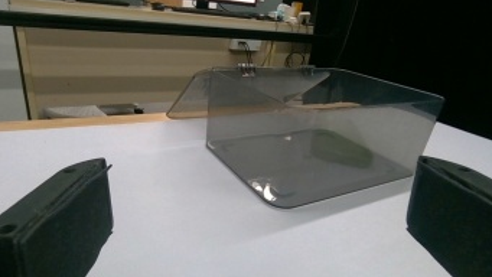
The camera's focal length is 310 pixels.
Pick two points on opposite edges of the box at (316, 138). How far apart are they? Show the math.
True span: about 25.5 cm
Edges: (207, 138), (427, 138)
Span in the image = 427 - 207 = 220 px
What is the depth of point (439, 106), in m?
0.34
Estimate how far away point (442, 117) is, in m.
1.33
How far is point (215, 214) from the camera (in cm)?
27.4
